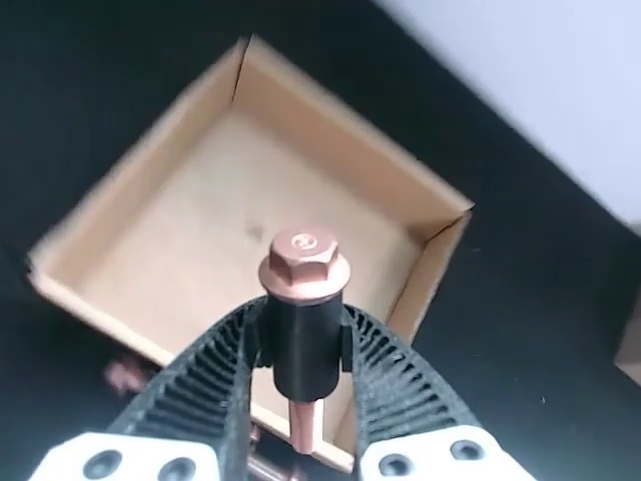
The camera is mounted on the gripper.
**Depth to the surface at column 485, row 236, please. Answer in a sentence.**
Measured from the camera, the surface at column 485, row 236 is 31.4 centimetres away.

**Taking the surface at column 54, row 333 as the reference, how far behind it is the empty cardboard box seen at column 190, row 209 in depth? Answer in a sentence.**
Relative to the camera, the empty cardboard box seen at column 190, row 209 is deeper than the surface at column 54, row 333 by 3.5 centimetres.

**Locate a copper bolt and estimate the distance from the camera (centimetres).**
column 303, row 262, 10.5 centimetres

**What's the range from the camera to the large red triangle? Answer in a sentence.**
I can't tell, because I don't see any large red triangle.

